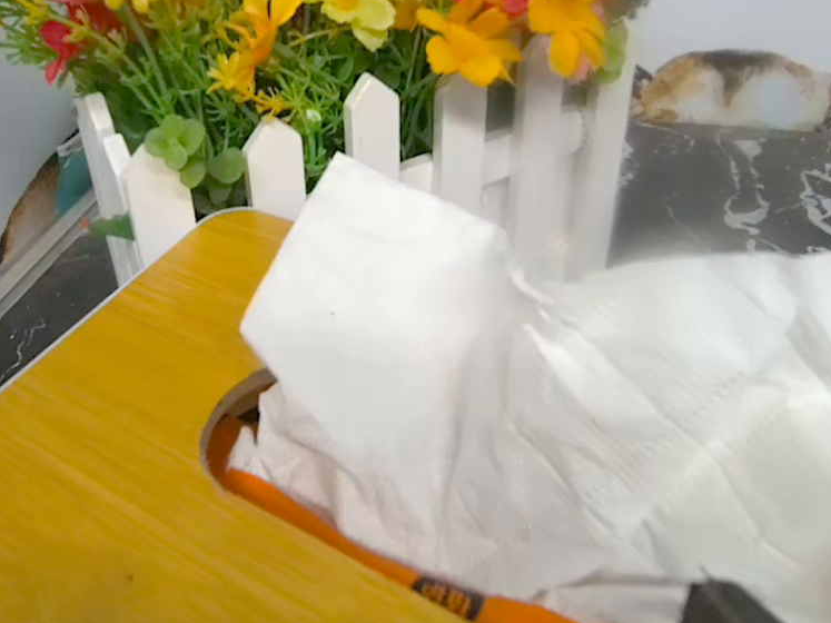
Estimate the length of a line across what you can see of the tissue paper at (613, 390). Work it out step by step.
Actual span ~ 5.2 cm
Endpoints: (575, 618), (635, 264)
Span in pixels = sqrt((635 - 575)**2 + (618 - 264)**2) = 359 px
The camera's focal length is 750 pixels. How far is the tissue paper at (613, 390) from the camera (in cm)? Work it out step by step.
Depth = focal length * actual span / span in pixels = 750 * 5.2 / 359 = 10.9 cm
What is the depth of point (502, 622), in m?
0.116
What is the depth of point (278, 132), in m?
0.221
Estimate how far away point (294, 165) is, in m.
0.226
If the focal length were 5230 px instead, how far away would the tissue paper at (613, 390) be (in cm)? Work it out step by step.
Depth = focal length * actual span / span in pixels = 5230 * 5.2 / 359 = 75.8 cm
